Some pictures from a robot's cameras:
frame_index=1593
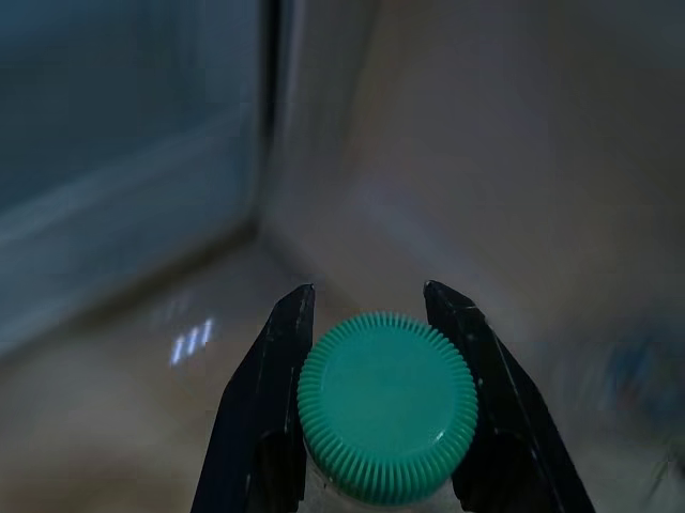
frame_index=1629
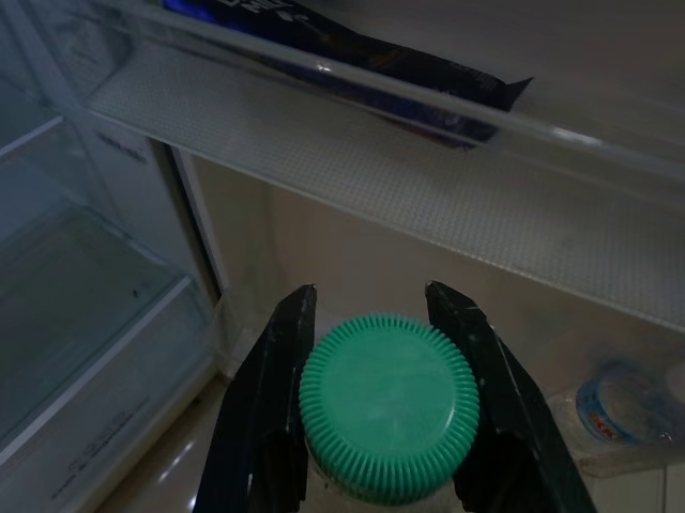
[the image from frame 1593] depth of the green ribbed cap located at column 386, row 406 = 0.068 m.
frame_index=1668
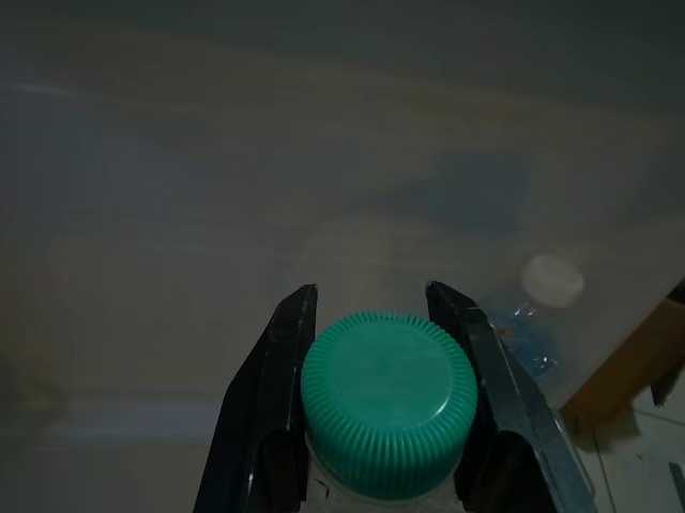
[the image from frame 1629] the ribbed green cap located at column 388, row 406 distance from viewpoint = 0.068 m.
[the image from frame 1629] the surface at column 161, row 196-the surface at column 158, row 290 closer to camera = The surface at column 161, row 196.
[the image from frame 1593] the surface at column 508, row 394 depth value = 0.073 m.
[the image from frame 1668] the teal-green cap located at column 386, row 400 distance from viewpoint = 0.066 m.
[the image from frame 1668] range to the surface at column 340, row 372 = 0.070 m.
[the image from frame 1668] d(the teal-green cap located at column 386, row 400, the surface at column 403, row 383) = 0.004 m.
